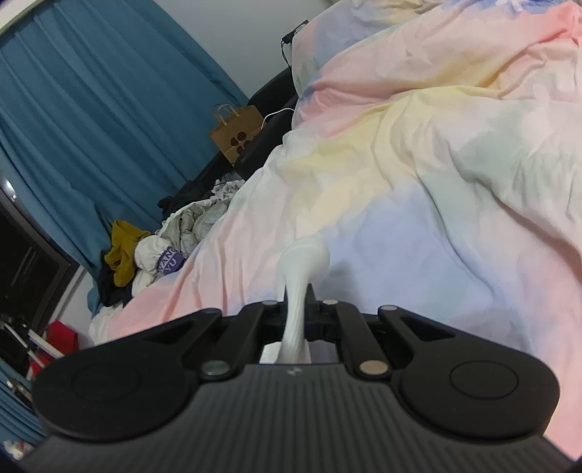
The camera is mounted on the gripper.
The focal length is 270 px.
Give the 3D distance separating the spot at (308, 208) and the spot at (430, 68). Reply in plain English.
approx 29.4 centimeters

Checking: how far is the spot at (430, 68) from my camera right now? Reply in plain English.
It's about 33.1 centimeters away.

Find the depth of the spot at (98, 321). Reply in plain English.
Maybe 101.4 centimeters.

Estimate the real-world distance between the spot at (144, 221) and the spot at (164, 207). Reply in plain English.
approx 30.7 centimeters

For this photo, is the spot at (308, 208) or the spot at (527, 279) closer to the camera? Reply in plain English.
the spot at (527, 279)

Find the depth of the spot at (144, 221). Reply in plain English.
It's about 139.5 centimeters away.

